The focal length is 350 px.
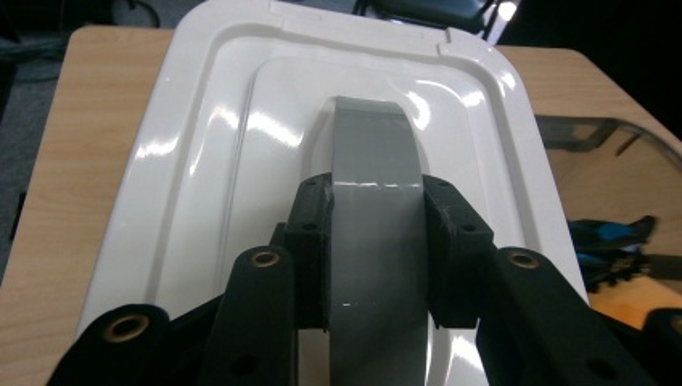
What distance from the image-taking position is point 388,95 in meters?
0.162

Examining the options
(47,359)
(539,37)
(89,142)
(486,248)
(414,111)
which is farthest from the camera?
(539,37)

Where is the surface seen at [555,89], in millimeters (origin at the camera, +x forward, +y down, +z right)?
(539, -162, 334)

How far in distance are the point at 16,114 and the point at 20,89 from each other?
0.405 ft

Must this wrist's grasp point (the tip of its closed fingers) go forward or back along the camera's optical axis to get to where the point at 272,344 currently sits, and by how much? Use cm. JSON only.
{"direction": "back", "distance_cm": 6.3}

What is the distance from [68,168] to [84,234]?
2.76 inches

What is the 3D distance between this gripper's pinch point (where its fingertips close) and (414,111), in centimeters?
7.1

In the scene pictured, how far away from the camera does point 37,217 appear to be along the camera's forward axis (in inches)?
10.22

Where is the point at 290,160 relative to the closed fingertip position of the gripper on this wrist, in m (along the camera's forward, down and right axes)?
(0.018, -0.020, -0.029)

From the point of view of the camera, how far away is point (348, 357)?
0.084m

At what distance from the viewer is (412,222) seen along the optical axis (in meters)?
0.088

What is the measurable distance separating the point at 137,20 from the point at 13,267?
159.4 centimetres

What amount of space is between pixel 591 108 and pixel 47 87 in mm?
1493

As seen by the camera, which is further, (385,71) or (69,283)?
(69,283)

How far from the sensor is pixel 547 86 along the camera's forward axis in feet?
1.775

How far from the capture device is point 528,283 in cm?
6.3

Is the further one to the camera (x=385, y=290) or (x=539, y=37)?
(x=539, y=37)

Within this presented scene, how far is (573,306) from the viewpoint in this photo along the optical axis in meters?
0.058

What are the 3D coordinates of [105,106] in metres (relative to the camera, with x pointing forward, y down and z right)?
(0.339, -0.085, -0.231)

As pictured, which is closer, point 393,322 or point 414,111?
point 393,322

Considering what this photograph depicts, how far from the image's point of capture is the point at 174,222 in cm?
10.5

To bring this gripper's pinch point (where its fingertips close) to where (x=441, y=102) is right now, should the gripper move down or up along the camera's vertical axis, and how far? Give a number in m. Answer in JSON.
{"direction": "up", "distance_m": 0.051}

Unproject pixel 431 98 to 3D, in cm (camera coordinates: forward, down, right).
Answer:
(16.7, -4.5, 4.3)

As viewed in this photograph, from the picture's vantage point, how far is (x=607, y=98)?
553 millimetres

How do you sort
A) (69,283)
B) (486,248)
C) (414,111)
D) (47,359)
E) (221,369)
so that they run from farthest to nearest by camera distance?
(69,283), (47,359), (414,111), (486,248), (221,369)

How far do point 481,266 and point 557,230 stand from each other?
9.7 centimetres

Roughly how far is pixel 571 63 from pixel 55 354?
0.776 m
